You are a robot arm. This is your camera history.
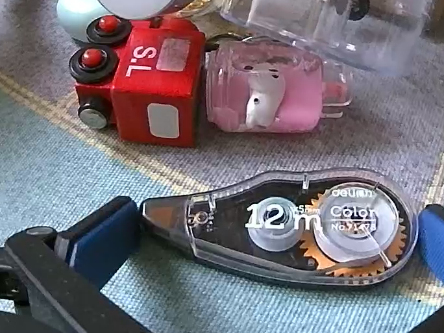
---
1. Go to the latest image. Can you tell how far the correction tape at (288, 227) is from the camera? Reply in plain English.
The camera sees the correction tape at (288, 227) at a depth of 13.2 centimeters.
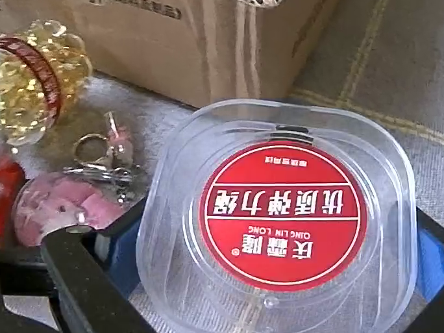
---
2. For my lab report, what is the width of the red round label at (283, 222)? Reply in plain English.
The red round label at (283, 222) has a width of 4.0 centimeters.
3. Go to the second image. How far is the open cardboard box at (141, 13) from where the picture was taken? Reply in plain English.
Looking through the camera, the open cardboard box at (141, 13) is about 18.9 centimeters away.
